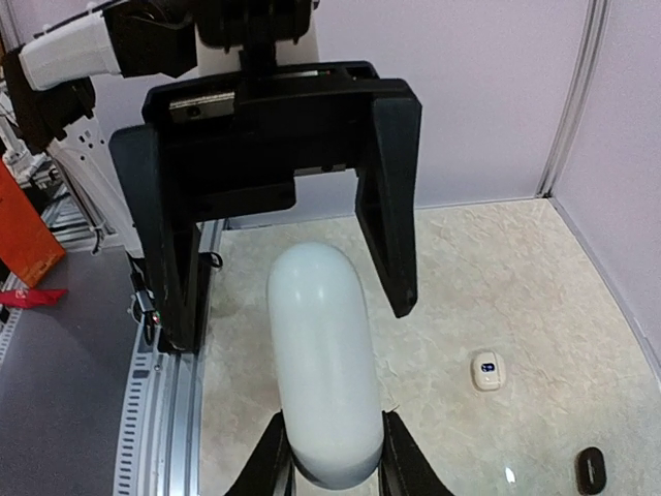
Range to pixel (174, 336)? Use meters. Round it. That's 0.11 meters.
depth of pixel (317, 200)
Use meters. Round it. The depth is 0.68 meters.
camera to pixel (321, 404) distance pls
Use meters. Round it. Somewhere near 0.07 meters.
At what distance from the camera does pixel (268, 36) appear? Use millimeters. About 102 millimeters from the camera.
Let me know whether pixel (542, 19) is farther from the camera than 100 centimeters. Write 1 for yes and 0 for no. 0
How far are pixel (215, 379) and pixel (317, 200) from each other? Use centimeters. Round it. Roughly 38 centimeters.
